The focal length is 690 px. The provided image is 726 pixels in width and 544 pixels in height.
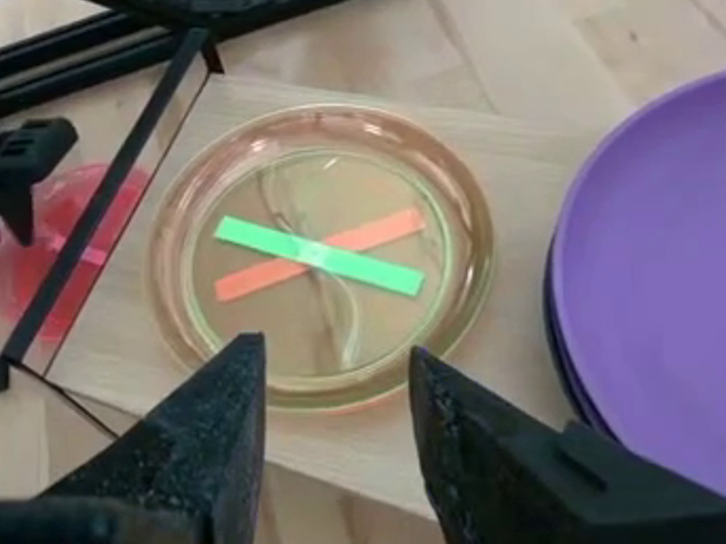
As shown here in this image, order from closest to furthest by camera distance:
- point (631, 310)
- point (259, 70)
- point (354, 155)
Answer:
point (631, 310), point (354, 155), point (259, 70)

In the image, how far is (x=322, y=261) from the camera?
310 mm

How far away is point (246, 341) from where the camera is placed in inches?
4.06

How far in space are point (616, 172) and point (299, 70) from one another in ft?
1.170

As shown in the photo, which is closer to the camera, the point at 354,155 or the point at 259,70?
the point at 354,155

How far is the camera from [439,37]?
57.6 centimetres

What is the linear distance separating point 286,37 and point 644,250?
1.377 feet

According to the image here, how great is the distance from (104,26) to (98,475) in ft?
2.057

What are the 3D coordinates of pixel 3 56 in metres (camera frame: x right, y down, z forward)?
(-0.336, -0.202, 0.591)

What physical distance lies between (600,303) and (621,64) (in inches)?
13.51

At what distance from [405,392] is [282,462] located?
5.6cm

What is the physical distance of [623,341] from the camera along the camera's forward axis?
0.252 meters

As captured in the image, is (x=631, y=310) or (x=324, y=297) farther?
(x=324, y=297)

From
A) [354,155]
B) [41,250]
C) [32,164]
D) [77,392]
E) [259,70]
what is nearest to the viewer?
[77,392]

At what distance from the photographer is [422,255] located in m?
0.305

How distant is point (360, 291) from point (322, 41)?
14.07 inches

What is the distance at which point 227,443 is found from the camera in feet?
0.228

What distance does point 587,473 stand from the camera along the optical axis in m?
0.068

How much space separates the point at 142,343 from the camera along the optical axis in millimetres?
302

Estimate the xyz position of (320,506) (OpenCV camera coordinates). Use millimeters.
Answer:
(-26, 136, 404)

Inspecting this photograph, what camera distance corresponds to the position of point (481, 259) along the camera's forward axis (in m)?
0.297

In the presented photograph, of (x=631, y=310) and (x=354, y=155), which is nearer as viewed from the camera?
(x=631, y=310)

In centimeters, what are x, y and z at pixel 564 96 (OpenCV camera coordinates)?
(14.7, -13.1, 53.1)
